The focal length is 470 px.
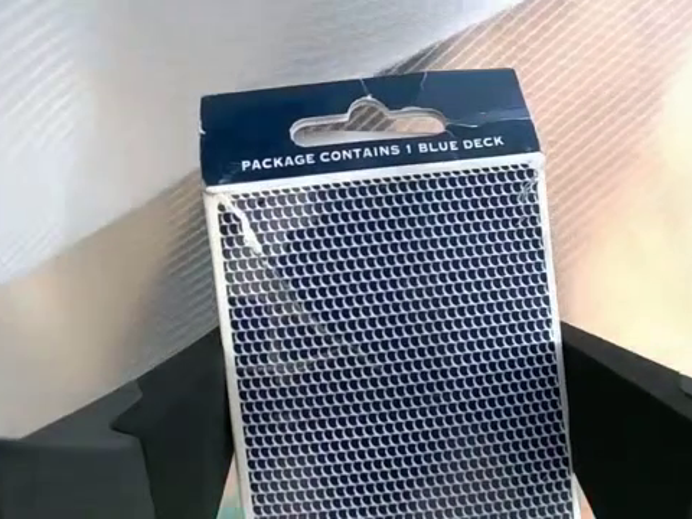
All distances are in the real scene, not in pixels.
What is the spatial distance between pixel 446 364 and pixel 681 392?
4.1 centimetres

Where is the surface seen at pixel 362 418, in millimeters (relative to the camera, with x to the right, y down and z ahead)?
(3, 33, 96)

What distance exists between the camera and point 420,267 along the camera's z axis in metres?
0.097

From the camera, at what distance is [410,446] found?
3.78 inches

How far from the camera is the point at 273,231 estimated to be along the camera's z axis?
0.310 ft

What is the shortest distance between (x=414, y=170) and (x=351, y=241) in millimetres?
20

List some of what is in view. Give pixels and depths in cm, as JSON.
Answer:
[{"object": "blue card-deck package", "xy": [385, 317], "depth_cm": 9.6}]

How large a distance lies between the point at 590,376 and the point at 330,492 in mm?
55

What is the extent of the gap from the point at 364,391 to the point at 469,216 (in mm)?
42

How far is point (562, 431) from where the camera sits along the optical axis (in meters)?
0.092

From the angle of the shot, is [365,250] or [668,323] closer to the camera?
[365,250]

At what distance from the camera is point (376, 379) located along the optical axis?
0.095 m

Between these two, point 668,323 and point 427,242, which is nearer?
point 427,242

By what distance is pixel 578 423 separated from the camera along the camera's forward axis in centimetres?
8.6

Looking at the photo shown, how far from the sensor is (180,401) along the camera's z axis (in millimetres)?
69

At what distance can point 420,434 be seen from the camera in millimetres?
95

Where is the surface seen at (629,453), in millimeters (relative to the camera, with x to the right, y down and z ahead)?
(45, 31, 73)

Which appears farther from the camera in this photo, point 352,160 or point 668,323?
point 668,323
